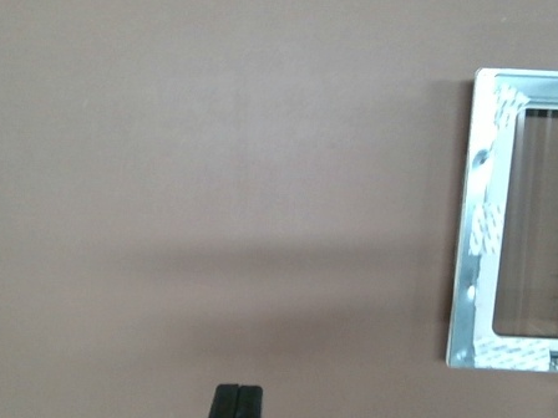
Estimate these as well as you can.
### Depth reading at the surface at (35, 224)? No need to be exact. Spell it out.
forty-eight centimetres

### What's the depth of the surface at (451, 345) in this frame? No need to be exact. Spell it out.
forty-eight centimetres

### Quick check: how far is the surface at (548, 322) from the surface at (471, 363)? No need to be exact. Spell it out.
eleven centimetres

